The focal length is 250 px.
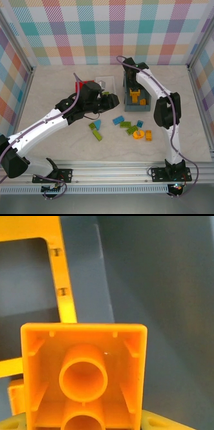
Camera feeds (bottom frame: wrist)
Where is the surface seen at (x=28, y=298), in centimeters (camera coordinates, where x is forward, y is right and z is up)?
(18.0, -5.7, 1.8)

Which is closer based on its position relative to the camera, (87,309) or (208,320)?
(208,320)

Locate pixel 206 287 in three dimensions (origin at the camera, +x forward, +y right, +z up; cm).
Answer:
(10.6, 3.9, 1.4)

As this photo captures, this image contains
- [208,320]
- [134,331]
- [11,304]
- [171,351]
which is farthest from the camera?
[11,304]

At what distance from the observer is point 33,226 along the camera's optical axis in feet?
0.50

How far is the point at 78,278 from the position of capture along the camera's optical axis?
192 millimetres

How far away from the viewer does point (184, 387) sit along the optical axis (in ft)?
0.43

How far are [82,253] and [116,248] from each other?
31 millimetres

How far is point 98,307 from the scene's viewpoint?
197mm

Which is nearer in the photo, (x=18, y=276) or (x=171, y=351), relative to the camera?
(x=171, y=351)

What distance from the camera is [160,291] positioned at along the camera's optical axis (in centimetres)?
13.6

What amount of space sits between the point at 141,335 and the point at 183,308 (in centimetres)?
6.0

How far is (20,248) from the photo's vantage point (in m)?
0.18

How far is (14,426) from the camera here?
75mm

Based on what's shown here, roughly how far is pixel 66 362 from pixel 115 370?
1.9cm

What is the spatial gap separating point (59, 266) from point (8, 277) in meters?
0.04

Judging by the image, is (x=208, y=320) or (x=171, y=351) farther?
(x=171, y=351)

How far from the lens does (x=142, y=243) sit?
14.4 cm

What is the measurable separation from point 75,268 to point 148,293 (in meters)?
0.07

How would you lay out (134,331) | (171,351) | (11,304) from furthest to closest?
(11,304) → (171,351) → (134,331)

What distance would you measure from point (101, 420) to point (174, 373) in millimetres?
79

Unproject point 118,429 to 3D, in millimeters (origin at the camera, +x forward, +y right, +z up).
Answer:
(78, 3, -33)

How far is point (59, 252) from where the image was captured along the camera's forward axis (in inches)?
6.18
